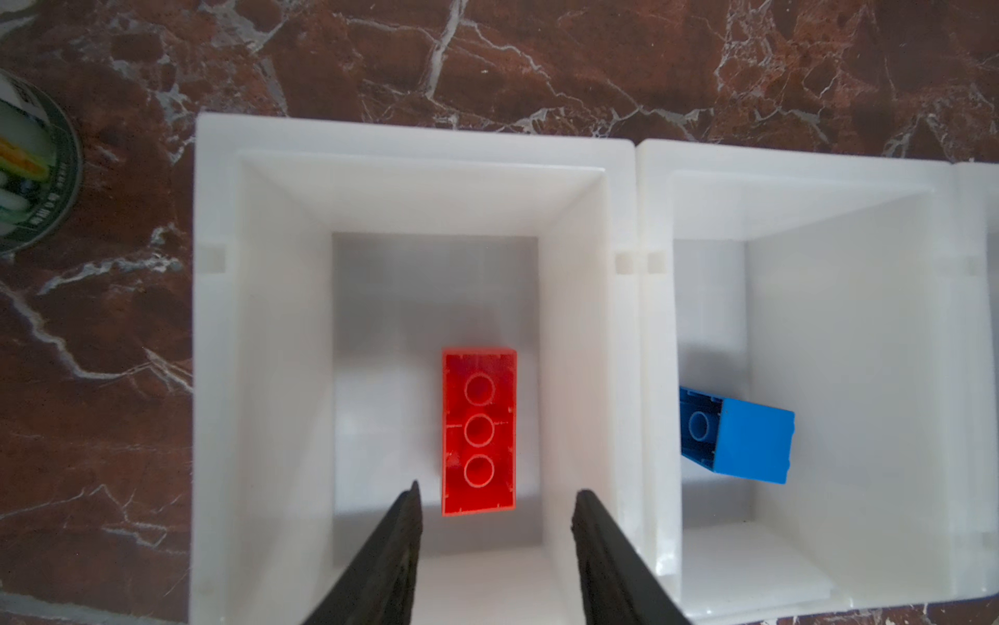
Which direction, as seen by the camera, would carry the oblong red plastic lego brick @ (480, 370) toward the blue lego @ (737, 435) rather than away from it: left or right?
right
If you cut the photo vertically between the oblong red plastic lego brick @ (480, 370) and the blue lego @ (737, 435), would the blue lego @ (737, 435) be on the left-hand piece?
no
